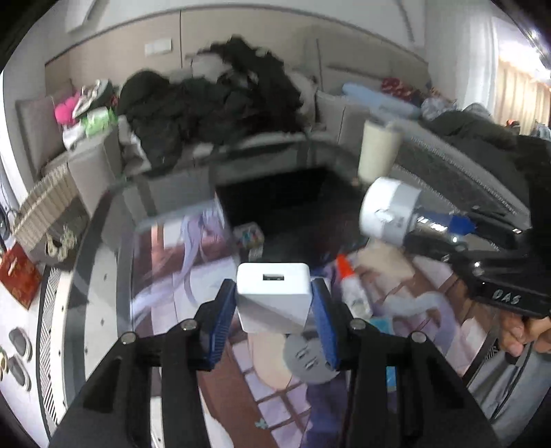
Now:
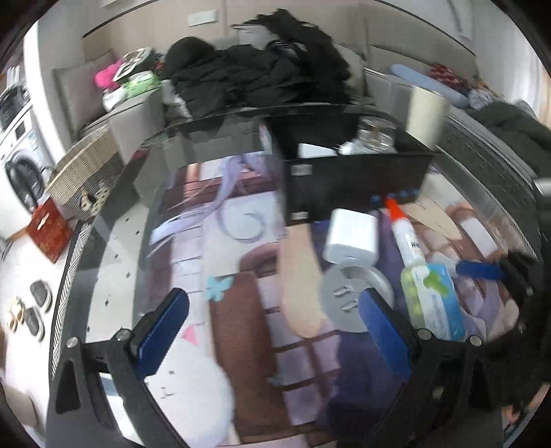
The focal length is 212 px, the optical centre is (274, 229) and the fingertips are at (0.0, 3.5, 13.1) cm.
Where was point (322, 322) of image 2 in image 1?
[290, 376]
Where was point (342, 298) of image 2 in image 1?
[304, 358]
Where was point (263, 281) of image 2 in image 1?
[235, 347]
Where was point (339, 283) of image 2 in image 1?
[299, 346]
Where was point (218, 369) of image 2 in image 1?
[215, 420]
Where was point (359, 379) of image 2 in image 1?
[327, 414]
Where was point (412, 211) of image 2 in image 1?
[363, 259]
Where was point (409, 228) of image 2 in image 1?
[356, 285]
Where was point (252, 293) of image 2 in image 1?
[229, 358]
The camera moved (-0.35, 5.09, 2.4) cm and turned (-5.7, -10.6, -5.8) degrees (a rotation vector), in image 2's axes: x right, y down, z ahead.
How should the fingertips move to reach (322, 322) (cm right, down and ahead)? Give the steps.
Same point in image 1: (290, 376)
Lens distortion: too large to triangulate
Estimated depth: about 14.5 cm
Right of the camera: about 3.6 cm
Down from the camera: about 6.9 cm
Offset = (right, down, depth) - fingertips = (3.6, 6.9, 14.5) - (0.0, 3.5, 13.1) = (3.6, 3.4, 1.4) cm
Would closing now pinch that exact spot? no
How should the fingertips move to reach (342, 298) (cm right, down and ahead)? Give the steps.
Same point in image 1: (304, 358)
Lens distortion: too large to triangulate
Estimated depth: about 13.8 cm
Right of the camera: about 4.8 cm
Down from the camera: about 4.9 cm
Offset = (right, down, depth) - fingertips = (4.8, 4.9, 13.8) - (0.0, 3.5, 13.1) = (4.8, 1.4, 0.7) cm
Would closing now pinch that exact spot? maybe
